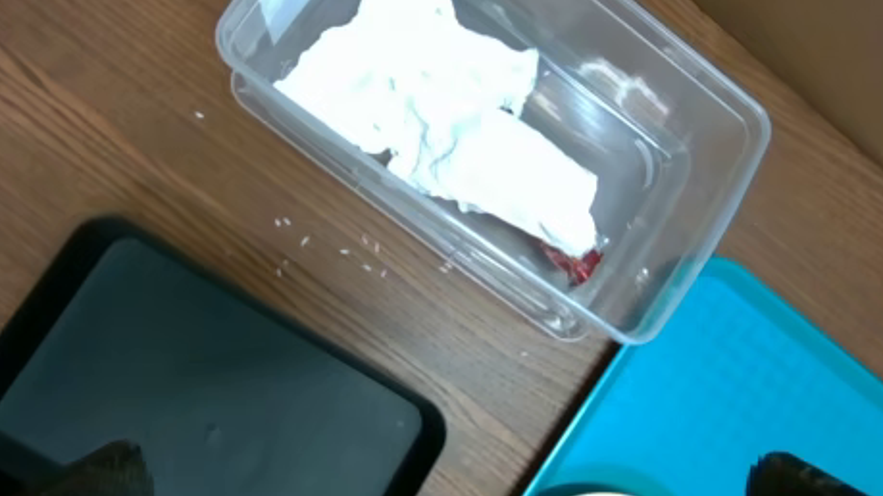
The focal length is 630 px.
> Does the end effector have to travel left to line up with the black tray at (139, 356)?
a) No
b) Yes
b
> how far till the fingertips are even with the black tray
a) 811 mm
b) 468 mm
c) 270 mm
c
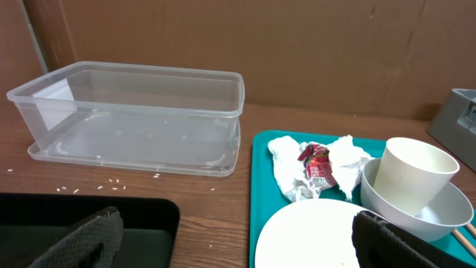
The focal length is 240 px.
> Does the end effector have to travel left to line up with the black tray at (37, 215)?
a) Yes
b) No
a
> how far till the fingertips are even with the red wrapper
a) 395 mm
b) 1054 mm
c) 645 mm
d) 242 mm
d
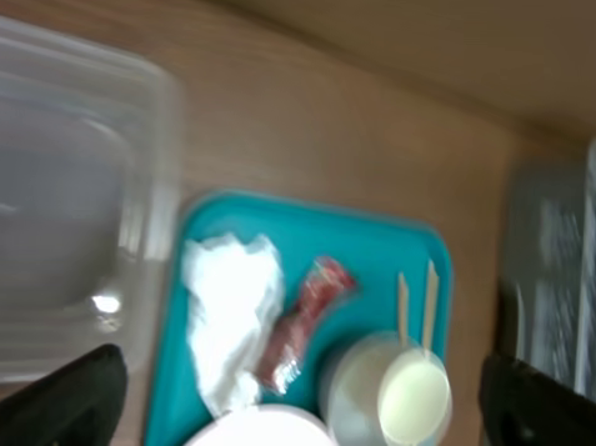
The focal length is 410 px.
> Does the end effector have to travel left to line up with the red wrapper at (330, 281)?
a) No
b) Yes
a
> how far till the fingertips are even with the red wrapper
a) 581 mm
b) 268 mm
b
